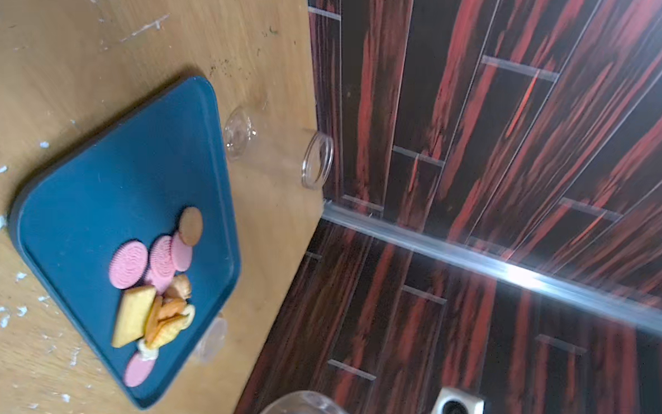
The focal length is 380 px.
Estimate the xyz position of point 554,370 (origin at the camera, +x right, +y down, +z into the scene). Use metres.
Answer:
(0.507, 0.348, 0.811)

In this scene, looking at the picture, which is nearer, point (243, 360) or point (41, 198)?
point (41, 198)

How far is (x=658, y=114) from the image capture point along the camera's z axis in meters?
0.528

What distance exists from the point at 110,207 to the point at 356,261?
71.7 centimetres

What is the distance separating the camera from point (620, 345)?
836 mm

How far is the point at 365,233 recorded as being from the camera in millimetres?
1018

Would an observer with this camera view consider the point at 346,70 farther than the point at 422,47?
Yes

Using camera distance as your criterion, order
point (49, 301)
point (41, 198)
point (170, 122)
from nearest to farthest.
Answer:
point (41, 198)
point (49, 301)
point (170, 122)

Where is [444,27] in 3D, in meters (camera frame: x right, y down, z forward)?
(0.161, -0.232, 0.547)

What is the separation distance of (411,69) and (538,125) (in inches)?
8.71

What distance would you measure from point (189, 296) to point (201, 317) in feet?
0.257

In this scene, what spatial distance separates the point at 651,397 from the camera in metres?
0.773

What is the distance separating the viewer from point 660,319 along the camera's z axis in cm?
84.9

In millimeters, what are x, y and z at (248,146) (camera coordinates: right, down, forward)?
(-95, -63, 449)

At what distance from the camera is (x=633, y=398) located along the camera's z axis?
0.773 m

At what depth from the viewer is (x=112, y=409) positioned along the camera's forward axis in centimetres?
38.4

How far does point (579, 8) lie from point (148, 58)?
484 mm

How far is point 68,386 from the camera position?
320 mm

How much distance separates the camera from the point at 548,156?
0.651 meters

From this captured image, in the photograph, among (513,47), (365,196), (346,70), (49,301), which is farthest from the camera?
(365,196)

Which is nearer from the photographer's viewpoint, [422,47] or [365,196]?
[422,47]

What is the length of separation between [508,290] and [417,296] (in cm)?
22.7

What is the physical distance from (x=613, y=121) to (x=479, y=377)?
1.786 ft
